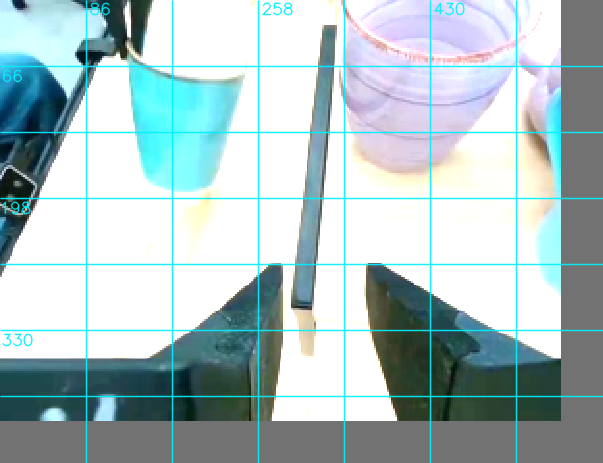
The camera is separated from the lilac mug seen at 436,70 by 0.16 metres.
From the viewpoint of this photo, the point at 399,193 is 0.24 metres away.
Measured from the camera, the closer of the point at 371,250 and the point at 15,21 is the point at 371,250.
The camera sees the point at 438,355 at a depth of 0.06 metres.
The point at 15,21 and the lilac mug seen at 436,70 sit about 2.36 metres from each other.
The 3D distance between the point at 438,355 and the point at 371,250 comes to 0.16 metres.
